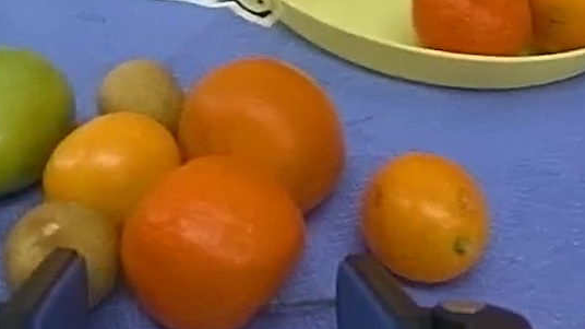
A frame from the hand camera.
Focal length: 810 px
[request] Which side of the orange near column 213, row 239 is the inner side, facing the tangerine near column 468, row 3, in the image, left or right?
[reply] right
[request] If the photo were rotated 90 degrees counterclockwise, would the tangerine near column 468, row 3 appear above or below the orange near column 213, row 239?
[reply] above
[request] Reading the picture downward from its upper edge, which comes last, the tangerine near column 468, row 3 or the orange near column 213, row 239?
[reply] the orange
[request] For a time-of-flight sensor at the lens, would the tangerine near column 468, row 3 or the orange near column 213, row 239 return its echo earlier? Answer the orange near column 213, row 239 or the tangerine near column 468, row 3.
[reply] the orange
